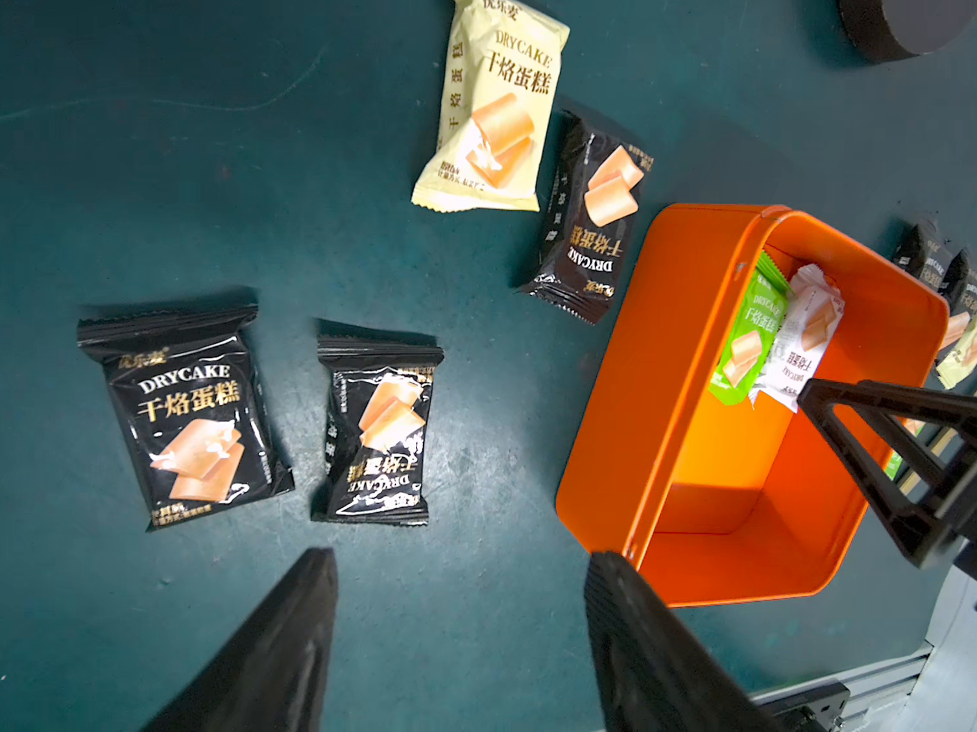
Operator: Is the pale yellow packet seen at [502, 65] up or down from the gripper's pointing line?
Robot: up
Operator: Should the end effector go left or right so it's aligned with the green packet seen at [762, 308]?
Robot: right
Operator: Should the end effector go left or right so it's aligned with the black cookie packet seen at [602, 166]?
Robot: right
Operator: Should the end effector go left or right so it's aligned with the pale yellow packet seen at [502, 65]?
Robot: right
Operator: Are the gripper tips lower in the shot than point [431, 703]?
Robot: no
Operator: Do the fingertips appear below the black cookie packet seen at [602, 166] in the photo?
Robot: yes
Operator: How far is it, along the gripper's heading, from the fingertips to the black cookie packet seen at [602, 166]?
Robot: 5.4 inches
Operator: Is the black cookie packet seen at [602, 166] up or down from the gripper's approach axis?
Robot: up
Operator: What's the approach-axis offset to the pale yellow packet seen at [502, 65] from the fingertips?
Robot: 4.8 inches
